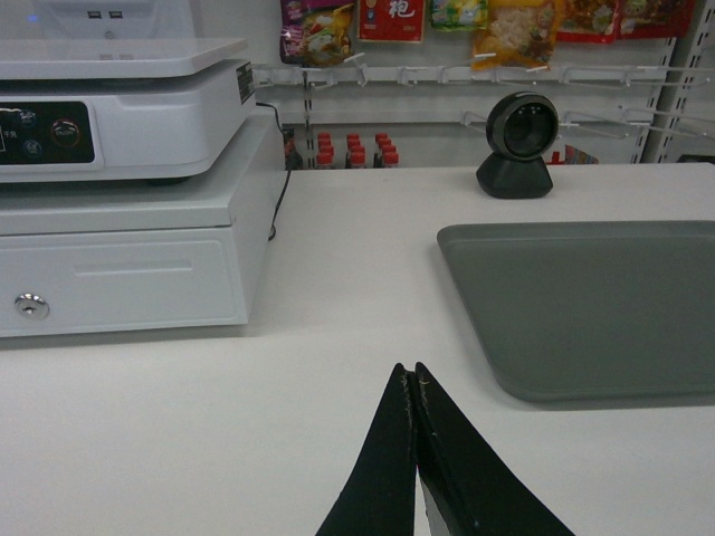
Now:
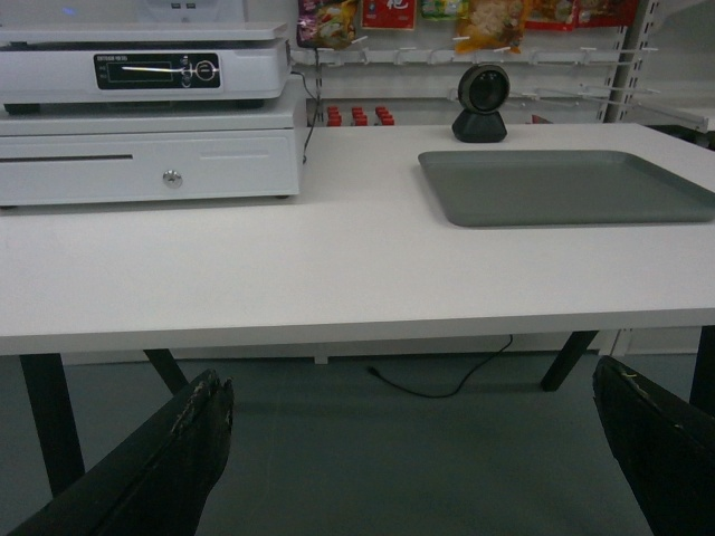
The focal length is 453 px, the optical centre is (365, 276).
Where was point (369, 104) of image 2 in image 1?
[367, 130]
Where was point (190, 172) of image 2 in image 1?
[61, 295]
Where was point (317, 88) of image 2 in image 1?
[306, 112]
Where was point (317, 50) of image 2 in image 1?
[304, 69]
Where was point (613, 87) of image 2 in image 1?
[658, 110]
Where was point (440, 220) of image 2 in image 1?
[483, 378]
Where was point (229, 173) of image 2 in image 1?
[128, 296]
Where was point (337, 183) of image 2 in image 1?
[316, 284]
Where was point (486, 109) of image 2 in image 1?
[525, 155]
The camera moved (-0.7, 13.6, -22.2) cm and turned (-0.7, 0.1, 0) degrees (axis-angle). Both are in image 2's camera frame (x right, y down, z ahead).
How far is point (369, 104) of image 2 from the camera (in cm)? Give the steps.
Match in image 1: (367, 130)
Lens distortion: small
Without the rotation = (367, 130) rotated by (0.7, -0.1, 0) degrees = (366, 124)
Parallax in y = 124 - 104 = 20 px
Pixels from centre = 124 - 276 = -152 px
Depth = (focal length · move down - pixels from centre · move ahead) / parallax = (453 · 13.6 - (-152) · (-22.2)) / 20 = (6160.8 - 3374.4) / 20 = 2786.4 / 20 = 139.3 cm
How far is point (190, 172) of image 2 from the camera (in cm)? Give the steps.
Match in image 1: (61, 295)
Lens distortion: small
Without the rotation = (61, 295) rotated by (0.7, -0.1, 0) degrees = (60, 289)
Parallax in x = 60 - 190 = -130 px
Pixels from centre = 60 - 365 = -305 px
Depth = (focal length · move right - pixels from centre · move ahead) / parallax = (453 · (-0.7) - (-305) · (-22.2)) / (-130) = (-317.1 - 6771) / (-130) = -7088.1 / (-130) = 54.5 cm
